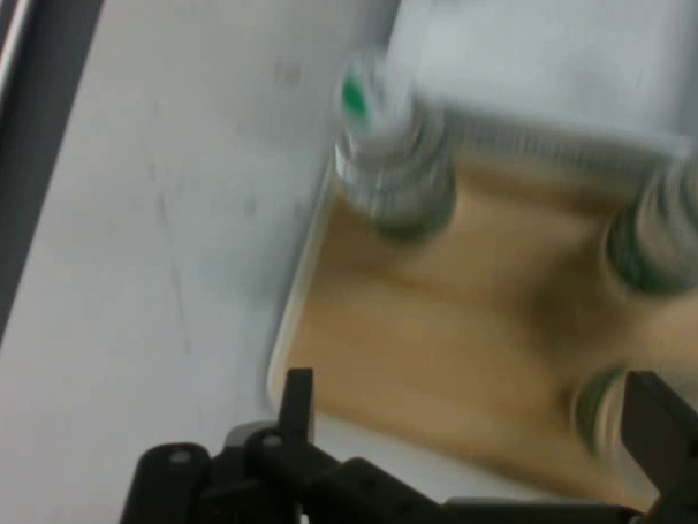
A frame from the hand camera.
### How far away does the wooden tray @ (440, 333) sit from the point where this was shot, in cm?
The camera is 44.2 centimetres from the wooden tray @ (440, 333).

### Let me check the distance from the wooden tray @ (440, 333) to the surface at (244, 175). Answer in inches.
Straight line: 6.9 inches.

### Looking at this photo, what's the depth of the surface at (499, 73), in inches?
Somewhere near 18.2 inches.

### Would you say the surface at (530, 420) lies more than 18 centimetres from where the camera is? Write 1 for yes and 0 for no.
1

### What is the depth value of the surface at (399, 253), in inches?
About 17.9 inches from the camera.

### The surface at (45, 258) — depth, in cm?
Close to 50.5 centimetres.

